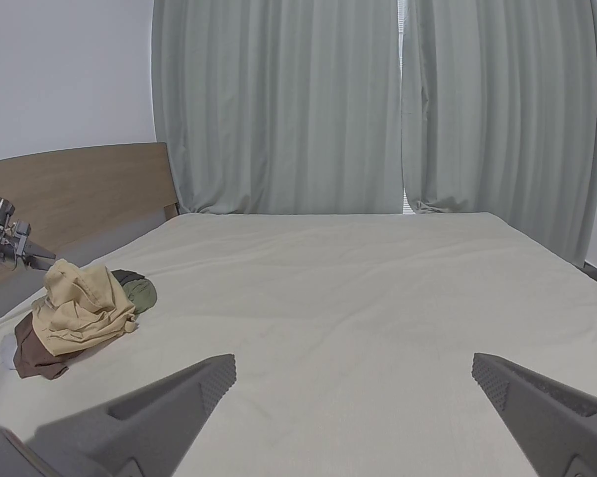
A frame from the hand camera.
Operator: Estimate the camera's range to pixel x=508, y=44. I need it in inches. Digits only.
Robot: 34.2
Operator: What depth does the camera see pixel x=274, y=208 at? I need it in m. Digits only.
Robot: 1.557
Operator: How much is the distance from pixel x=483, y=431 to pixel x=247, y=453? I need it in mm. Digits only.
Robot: 333
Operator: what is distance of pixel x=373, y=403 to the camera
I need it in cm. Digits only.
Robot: 34.8
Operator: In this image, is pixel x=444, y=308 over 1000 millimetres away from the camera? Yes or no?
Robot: no
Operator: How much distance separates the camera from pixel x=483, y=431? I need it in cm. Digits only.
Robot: 24.9
